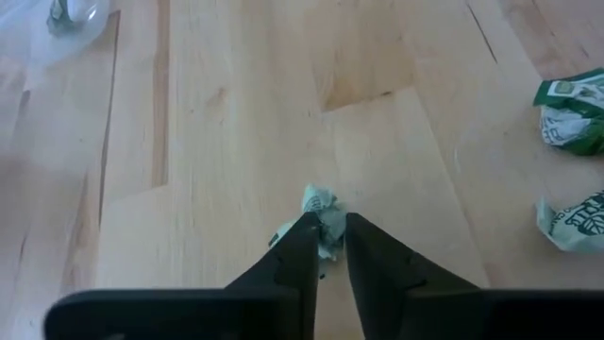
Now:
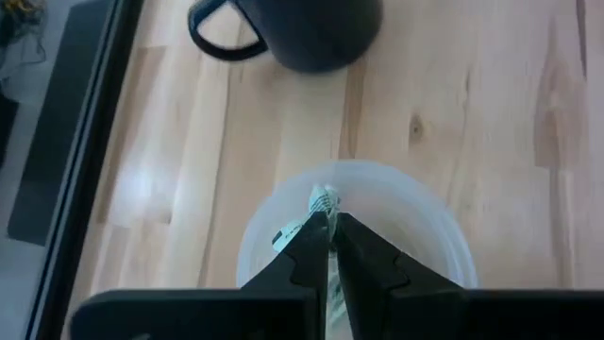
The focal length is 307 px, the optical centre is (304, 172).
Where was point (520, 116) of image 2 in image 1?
[49, 280]
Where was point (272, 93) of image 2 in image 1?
out of view
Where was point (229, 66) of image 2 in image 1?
out of view
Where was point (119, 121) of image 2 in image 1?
out of view
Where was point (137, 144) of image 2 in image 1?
out of view
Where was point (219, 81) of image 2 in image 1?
out of view
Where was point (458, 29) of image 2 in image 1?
[23, 194]
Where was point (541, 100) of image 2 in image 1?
[65, 259]
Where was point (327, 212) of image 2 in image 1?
on the gripper
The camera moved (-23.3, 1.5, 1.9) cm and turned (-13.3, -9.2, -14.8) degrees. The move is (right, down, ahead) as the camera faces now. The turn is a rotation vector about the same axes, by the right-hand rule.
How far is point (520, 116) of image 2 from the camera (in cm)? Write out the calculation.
Same point in image 1: (49, 280)
Lens distortion: small
Without the rotation = (49, 280) rotated by (13.3, 9.2, 14.8) degrees = (121, 145)
Disparity in x = 121 − 520 = -399 px
Pixels from centre = 121 − 304 = -183 px
Depth = (focal length × move right − pixels from centre × move ahead) ÷ disparity = (307 × (-23.3) − (-183) × 1.9) ÷ (-399) = (-7153.1 − (-347.7)) ÷ (-399) = -6805.4 ÷ (-399) = 17.1 cm
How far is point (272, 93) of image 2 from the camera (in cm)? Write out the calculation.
Same point in image 1: out of view, so can't triangulate
Depth by eye ≈ 23.2 cm
